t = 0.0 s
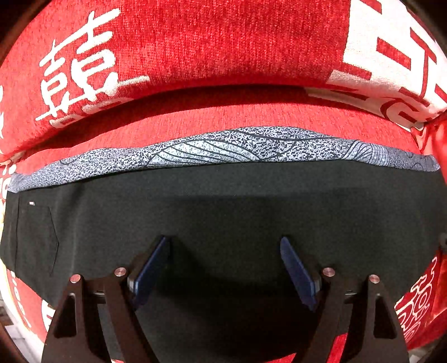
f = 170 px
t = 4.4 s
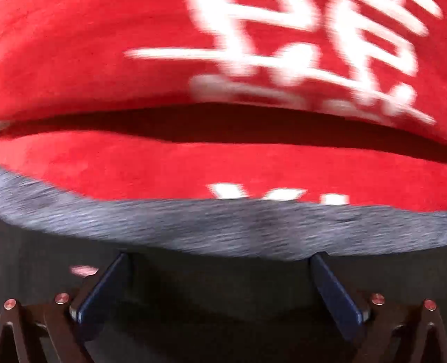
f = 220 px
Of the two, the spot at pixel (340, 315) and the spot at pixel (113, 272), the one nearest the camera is the spot at pixel (340, 315).
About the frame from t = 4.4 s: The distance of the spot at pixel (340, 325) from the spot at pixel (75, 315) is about 114 millimeters.
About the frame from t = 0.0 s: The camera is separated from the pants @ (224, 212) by 123 millimeters.
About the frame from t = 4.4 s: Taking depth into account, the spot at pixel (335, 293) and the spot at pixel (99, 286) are 113 millimeters apart.
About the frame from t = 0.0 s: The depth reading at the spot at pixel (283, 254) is 104 millimeters.
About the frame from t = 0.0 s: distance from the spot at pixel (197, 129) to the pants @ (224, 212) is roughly 89 millimeters
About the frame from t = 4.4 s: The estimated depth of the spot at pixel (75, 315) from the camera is 58 millimeters.
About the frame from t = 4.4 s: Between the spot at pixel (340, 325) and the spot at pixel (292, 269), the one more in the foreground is the spot at pixel (340, 325).
